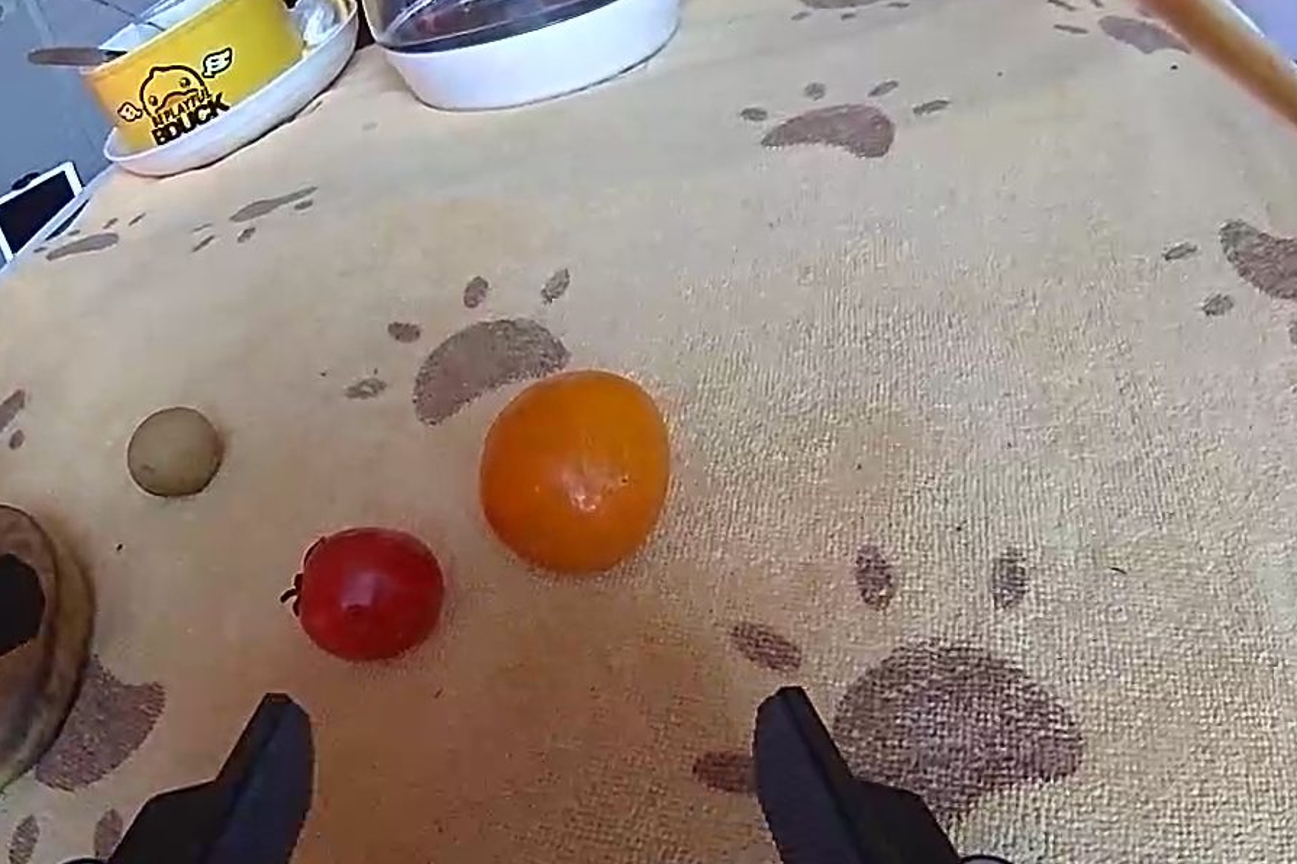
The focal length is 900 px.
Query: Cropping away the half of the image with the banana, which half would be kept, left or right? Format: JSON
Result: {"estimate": "right"}
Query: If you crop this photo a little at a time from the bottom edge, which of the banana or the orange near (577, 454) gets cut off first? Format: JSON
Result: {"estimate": "the banana"}
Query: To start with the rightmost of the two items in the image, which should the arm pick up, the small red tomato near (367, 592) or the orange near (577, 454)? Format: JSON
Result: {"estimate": "the orange"}
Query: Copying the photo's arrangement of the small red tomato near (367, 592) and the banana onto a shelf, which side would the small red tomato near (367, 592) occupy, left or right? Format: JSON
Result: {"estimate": "right"}
